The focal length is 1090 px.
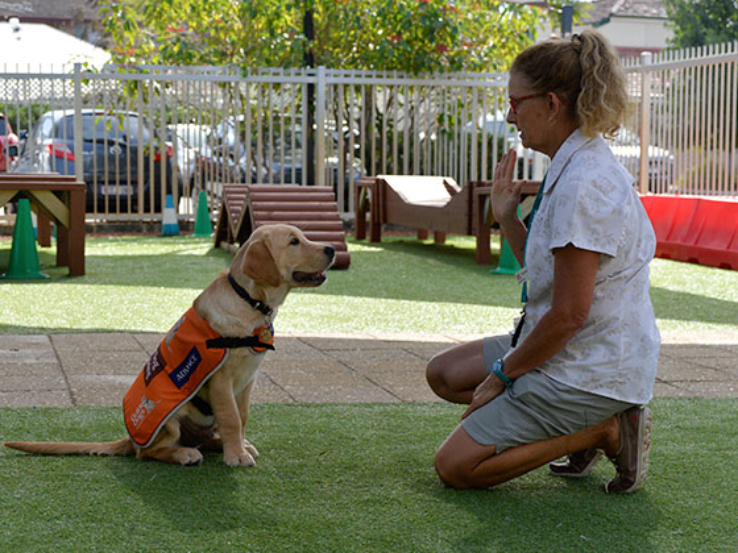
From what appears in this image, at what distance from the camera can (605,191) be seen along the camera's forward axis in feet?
11.3

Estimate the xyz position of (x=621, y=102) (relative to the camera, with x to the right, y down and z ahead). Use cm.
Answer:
(81, -56, 348)

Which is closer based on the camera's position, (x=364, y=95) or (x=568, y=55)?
(x=568, y=55)

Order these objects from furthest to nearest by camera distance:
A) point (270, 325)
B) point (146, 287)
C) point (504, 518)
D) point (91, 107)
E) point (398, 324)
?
point (91, 107)
point (146, 287)
point (398, 324)
point (270, 325)
point (504, 518)

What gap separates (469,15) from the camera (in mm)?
18840

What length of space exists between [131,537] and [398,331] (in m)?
4.51

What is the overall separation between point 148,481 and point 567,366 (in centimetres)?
148

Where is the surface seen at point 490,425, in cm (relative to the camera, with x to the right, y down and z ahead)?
(41, 50, 364)

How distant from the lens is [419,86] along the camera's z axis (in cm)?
1769

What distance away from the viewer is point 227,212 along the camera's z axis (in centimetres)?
1330

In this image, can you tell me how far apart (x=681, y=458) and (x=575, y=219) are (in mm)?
1261

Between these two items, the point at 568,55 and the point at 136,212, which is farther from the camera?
the point at 136,212

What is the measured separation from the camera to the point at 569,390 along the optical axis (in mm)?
3590

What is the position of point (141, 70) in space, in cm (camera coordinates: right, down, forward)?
(-347, -315, 1653)

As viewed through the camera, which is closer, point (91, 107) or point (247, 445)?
point (247, 445)

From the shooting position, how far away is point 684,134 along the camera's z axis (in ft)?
48.2

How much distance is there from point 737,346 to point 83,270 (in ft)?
20.7

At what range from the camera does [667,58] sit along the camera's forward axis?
15.6 metres

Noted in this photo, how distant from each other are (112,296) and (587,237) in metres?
6.25

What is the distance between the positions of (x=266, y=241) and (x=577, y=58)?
1.36 m

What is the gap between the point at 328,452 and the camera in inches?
165

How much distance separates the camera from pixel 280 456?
4121 millimetres

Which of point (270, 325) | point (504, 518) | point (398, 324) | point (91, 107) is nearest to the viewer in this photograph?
point (504, 518)
